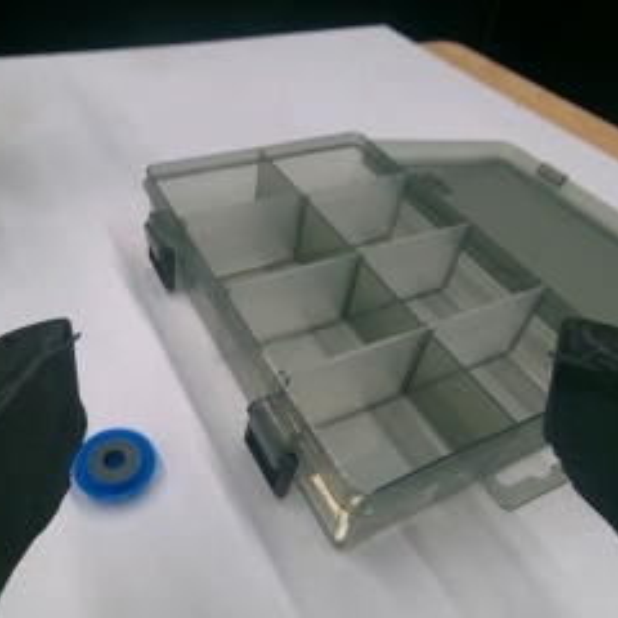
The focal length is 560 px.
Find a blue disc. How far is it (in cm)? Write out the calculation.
Pixel: (117, 457)
Endpoints: (95, 498), (134, 432)
Apparent span = √((134 − 95)² + (498 − 432)²) = 77 px
True span ≈ 2.7 cm
Depth = focal length × true span ÷ apparent span = 560 × 2.7 ÷ 77 = 19.6 cm
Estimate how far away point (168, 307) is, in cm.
26.9
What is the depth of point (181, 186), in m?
0.292
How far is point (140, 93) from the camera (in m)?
0.435
